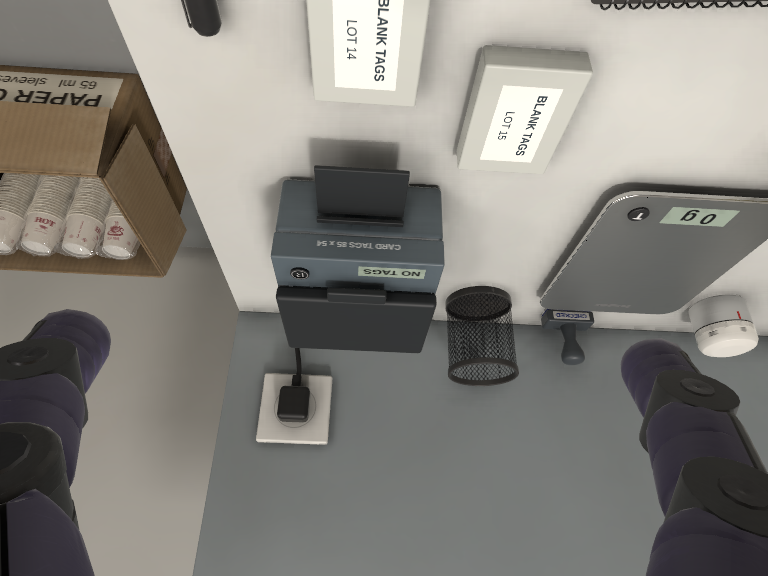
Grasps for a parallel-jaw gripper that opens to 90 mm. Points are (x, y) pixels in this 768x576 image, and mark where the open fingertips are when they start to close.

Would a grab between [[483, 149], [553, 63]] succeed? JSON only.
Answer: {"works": false, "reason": "too_narrow"}

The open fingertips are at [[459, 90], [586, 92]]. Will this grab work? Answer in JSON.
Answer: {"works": true}

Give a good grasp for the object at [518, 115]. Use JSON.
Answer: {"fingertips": [[454, 106], [576, 113]]}

